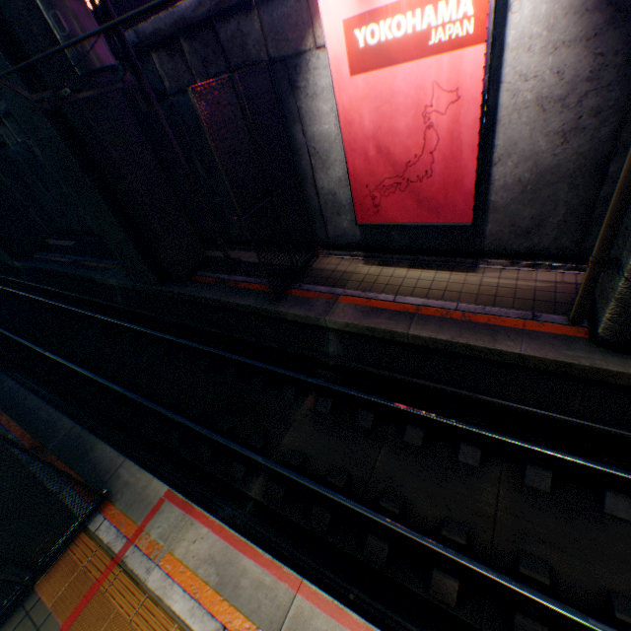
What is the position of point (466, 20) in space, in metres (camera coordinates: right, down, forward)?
(2.25, -4.39, 4.69)

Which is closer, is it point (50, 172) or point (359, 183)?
point (359, 183)

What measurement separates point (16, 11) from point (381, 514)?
39.4 ft

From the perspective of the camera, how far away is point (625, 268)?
4.58 metres

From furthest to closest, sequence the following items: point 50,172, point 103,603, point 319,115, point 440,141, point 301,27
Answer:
point 50,172 > point 319,115 > point 301,27 > point 440,141 > point 103,603

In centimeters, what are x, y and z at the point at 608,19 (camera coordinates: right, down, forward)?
(418, -423, 450)

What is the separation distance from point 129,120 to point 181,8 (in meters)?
3.04

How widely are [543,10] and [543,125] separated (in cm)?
161

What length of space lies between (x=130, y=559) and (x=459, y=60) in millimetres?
9119

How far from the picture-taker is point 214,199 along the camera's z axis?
10.8m

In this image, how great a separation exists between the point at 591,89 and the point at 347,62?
4.00 meters

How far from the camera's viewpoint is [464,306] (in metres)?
6.79

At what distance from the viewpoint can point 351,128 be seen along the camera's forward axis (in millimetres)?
6480

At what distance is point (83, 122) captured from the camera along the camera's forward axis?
308 inches

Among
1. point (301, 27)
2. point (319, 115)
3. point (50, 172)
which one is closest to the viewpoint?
point (301, 27)

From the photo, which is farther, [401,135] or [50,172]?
[50,172]

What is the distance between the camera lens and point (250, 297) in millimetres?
9109

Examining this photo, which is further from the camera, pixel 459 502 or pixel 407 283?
pixel 407 283

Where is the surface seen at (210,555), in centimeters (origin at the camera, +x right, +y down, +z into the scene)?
(-147, 335, 441)

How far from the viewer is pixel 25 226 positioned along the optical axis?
1739 cm

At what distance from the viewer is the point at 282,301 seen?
859 centimetres

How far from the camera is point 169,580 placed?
429 centimetres

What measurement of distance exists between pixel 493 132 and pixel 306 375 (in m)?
6.43
